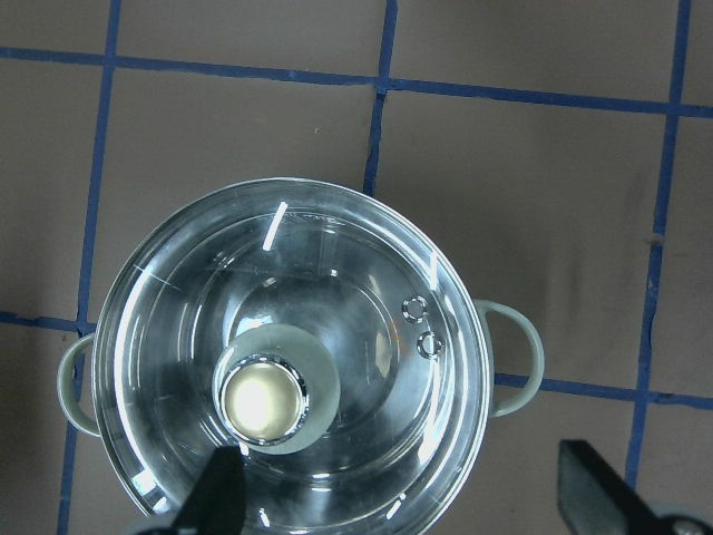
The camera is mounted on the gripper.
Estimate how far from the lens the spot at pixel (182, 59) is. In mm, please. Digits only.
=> 455
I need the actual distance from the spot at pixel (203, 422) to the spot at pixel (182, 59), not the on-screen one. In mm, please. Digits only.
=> 309
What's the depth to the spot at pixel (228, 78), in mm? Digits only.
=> 452
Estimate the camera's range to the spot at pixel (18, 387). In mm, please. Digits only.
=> 468
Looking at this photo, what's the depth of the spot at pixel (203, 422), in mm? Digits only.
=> 385
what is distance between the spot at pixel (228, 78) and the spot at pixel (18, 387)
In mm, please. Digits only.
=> 337
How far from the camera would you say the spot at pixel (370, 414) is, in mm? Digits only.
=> 402
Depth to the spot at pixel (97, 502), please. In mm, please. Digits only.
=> 462
